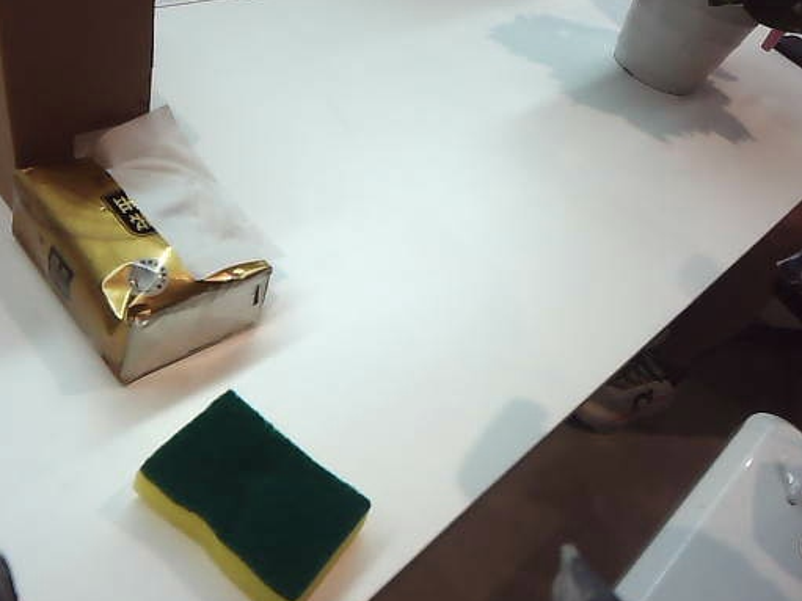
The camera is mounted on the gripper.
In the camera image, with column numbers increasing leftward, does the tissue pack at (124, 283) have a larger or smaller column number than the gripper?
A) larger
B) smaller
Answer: A) larger
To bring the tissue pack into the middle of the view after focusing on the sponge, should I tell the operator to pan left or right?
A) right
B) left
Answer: B) left
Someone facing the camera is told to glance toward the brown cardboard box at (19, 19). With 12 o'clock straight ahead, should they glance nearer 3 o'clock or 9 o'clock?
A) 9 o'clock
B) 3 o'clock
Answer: B) 3 o'clock
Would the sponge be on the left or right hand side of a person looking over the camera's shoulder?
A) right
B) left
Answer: B) left
